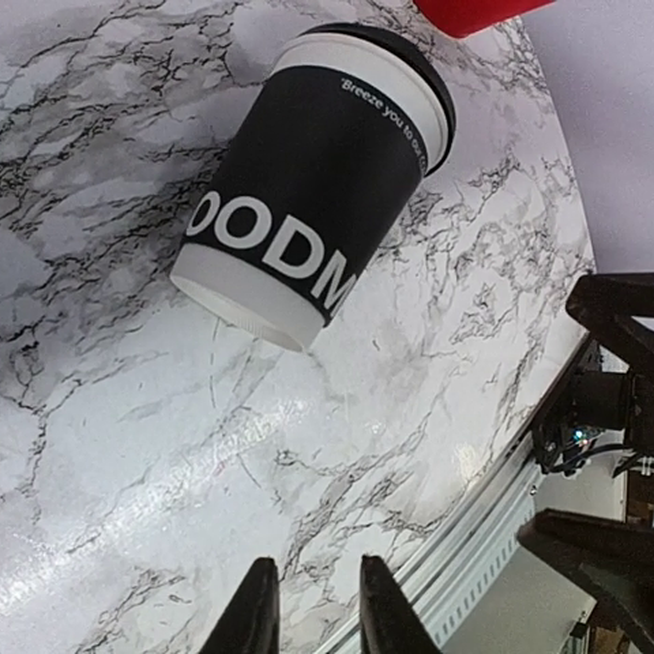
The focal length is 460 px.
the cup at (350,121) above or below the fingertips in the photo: above
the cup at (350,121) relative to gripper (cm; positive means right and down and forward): (1, -9, 10)
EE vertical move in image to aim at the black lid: up
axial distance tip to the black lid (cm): 12
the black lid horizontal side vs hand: right
